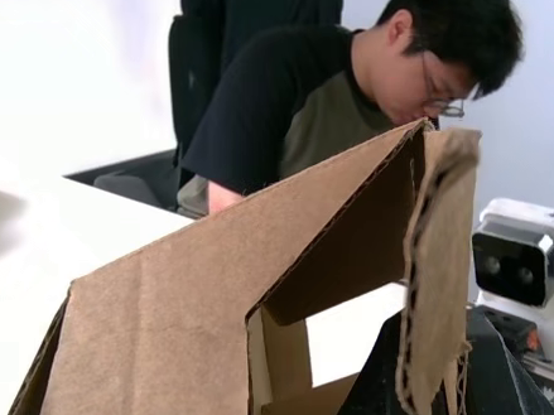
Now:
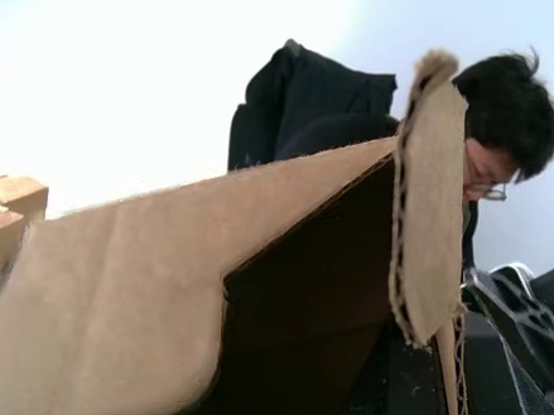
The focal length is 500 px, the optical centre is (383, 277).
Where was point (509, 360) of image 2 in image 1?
on the gripper
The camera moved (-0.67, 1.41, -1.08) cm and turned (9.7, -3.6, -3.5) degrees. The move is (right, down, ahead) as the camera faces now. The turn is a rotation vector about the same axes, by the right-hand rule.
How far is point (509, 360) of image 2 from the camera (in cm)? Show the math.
In image 1: it moves with the camera, so can't triangulate
Depth by eye ≈ 7.4 cm
